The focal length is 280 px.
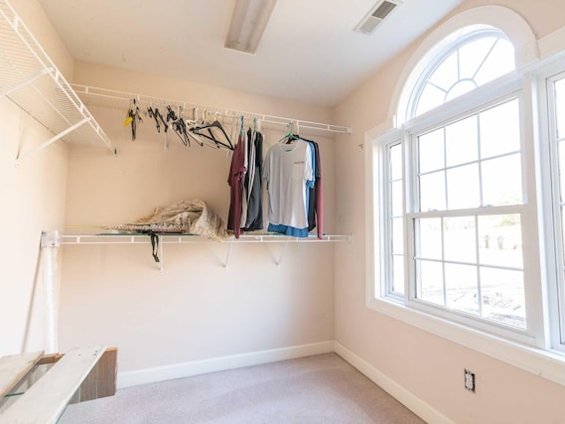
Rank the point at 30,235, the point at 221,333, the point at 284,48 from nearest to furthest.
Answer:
the point at 30,235 → the point at 284,48 → the point at 221,333

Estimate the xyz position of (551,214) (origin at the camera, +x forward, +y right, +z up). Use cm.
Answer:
(133, 128, -1)

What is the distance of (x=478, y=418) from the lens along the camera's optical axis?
1.53 m

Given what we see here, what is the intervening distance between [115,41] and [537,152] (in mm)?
2716

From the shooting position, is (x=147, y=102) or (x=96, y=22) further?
(x=147, y=102)

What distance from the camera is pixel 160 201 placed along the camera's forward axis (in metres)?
2.43

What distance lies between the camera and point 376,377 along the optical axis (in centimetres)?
229

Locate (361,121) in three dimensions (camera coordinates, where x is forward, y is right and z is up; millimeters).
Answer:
(2637, 745, 845)

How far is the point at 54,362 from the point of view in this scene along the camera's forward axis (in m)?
1.39

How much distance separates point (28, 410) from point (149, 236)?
1.31 meters

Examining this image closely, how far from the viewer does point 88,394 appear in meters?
1.37

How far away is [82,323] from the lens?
2.20m

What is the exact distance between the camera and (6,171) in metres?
1.44

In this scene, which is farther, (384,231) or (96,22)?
(384,231)

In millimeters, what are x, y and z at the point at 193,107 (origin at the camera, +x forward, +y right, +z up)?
(2347, -736, 859)

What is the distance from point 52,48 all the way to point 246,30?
1292 mm

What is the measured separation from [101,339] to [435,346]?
2.44 m

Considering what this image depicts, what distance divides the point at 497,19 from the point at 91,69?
9.28ft

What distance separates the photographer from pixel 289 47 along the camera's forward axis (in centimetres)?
212

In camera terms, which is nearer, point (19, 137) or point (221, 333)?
point (19, 137)

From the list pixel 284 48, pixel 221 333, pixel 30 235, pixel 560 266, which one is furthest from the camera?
pixel 221 333

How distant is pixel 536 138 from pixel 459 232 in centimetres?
66

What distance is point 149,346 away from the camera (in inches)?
92.7
